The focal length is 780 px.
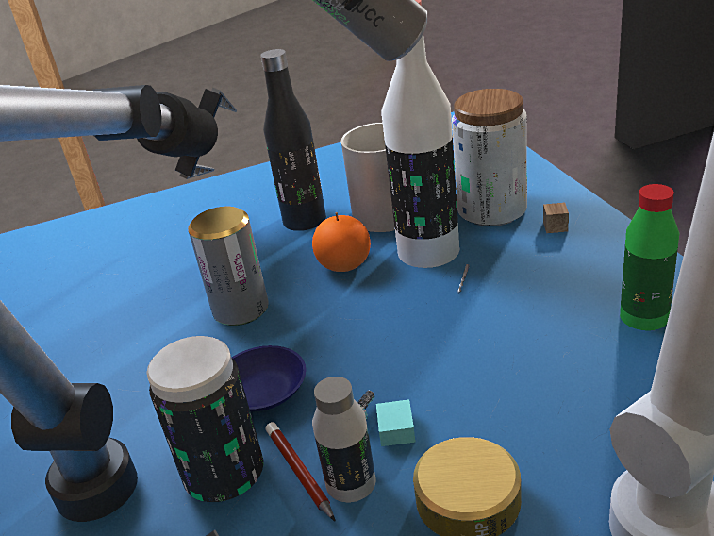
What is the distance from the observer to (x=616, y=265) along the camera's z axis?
2.902ft

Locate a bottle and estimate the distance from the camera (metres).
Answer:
(342, 441), 0.614 metres

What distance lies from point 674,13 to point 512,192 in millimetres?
1657

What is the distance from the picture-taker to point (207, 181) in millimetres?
1201

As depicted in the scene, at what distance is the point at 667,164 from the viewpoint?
2.388 meters

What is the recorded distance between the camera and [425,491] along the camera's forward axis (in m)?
0.609

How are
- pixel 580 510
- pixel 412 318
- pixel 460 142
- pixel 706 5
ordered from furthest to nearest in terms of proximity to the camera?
pixel 706 5
pixel 460 142
pixel 412 318
pixel 580 510

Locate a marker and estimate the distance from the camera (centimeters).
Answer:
[300, 470], 67.6 centimeters

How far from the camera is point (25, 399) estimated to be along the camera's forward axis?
0.586 metres

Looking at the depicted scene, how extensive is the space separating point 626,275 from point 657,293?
3.4 cm

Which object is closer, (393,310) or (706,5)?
(393,310)

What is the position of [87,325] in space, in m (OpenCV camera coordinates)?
(-0.318, 0.067, 0.920)

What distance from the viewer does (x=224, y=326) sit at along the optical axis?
2.894 feet

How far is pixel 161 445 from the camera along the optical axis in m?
0.737

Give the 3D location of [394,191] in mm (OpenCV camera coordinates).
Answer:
(43, -88, 893)

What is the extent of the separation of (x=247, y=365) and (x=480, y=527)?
311mm

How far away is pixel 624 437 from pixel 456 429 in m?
0.201

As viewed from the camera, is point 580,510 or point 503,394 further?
point 503,394

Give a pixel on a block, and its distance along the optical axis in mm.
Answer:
(395,423), 697 mm

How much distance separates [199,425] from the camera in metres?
0.615
